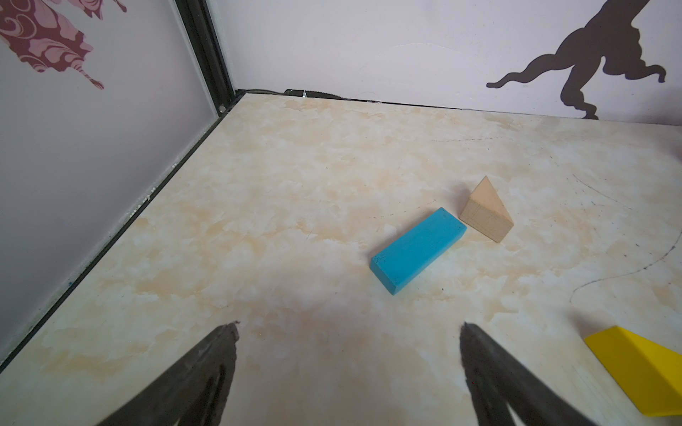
Seen from the camera, of pixel column 393, row 18 and pixel column 406, row 302 the further one is pixel column 393, row 18.
The estimated distance from pixel column 335, row 28 to pixel column 393, row 18 is 8.7 cm.
The vector from pixel column 521, row 114 to pixel column 420, row 191 has a length of 26.9 cm.
Along the camera's viewing axis, pixel column 335, row 28 is 36.4 cm out.
The camera sees pixel column 521, row 114 at a depth of 38.4 cm.
From the lens, pixel column 531, row 81 is about 37.3 cm away.
From the lens, pixel column 420, row 191 is about 26.1 cm away.
The estimated distance from pixel column 531, row 81 to pixel column 319, row 120 is 33.7 cm.
